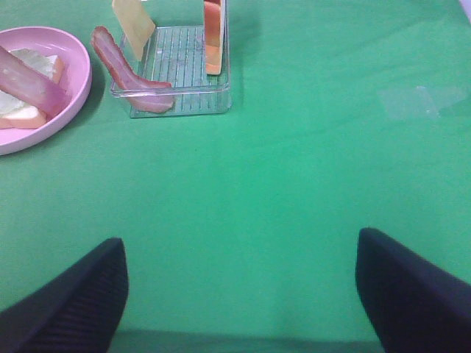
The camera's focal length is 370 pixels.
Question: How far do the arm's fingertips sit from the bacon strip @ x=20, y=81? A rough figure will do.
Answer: About 0.40 m straight-line.

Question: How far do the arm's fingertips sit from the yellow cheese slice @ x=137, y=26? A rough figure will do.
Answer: About 0.43 m straight-line.

